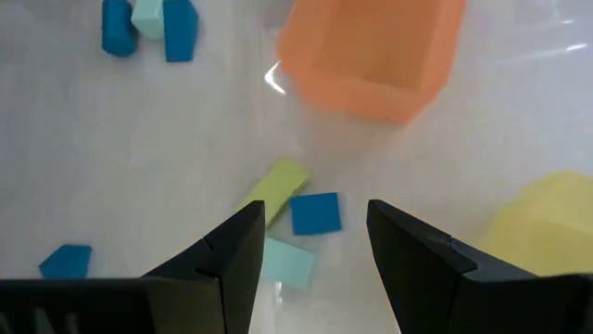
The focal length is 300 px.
1. Which direction should the gripper move sideways to give the orange tray near 367,50 a wide berth?
(A) left
(B) right
A
2. When the yellow-green block near 283,184 is moved to the orange tray near 367,50, is the motion up or down in the image?
(A) up
(B) down
A
3. would the gripper's fingertips end up beyond the yellow-green block near 283,184 after going 200 millimeters forward?
(A) Yes
(B) No
A
4. The yellow-green block near 283,184 right or left of gripper?
(A) right
(B) left
B
